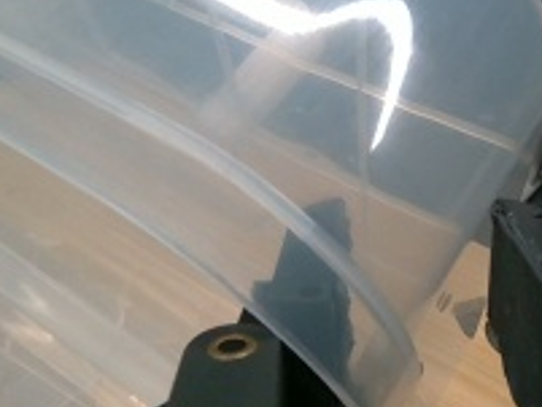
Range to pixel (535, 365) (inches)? 3
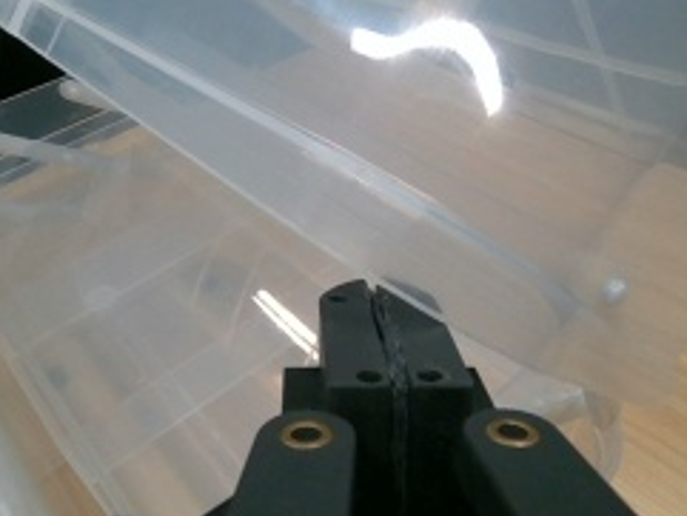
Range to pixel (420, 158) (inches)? 4
